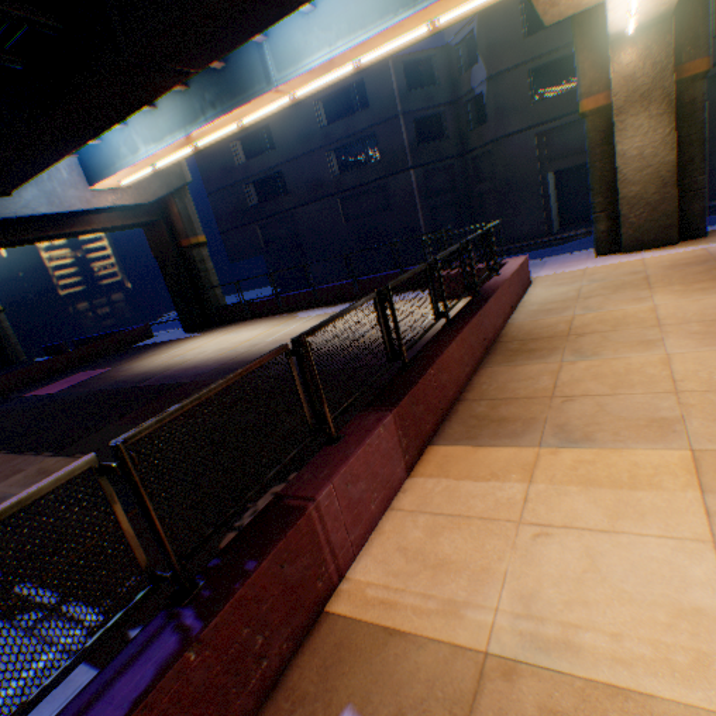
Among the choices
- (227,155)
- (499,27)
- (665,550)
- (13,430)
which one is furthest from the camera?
(227,155)

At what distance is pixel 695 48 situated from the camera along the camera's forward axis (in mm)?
13588

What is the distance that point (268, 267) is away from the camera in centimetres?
4173

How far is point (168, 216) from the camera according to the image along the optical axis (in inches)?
961

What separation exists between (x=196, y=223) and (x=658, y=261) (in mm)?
21553

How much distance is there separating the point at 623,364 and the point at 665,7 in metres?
10.8

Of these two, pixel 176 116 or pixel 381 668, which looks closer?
pixel 381 668

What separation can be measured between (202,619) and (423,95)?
102 feet

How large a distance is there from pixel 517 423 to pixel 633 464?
5.47ft

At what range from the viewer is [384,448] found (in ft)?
17.4

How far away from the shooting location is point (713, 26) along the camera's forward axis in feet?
71.3

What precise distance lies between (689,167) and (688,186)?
21.9 inches

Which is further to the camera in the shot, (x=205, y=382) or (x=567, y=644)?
(x=205, y=382)

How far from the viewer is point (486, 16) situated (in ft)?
80.8

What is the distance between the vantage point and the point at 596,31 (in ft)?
47.1

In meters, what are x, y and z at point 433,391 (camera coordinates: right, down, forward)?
(1.12, 0.52, 6.83)

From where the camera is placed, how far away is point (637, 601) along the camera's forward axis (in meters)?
3.39

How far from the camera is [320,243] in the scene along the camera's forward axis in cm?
3339

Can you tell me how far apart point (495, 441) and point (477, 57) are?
27.8 m

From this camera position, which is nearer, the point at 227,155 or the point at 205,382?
the point at 205,382

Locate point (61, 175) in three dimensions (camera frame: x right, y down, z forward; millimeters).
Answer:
(-12197, -7436, 18519)

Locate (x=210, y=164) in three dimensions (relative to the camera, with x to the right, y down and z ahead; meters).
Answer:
(-11.37, -14.76, 35.24)

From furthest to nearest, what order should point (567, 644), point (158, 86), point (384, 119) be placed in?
point (384, 119) → point (158, 86) → point (567, 644)
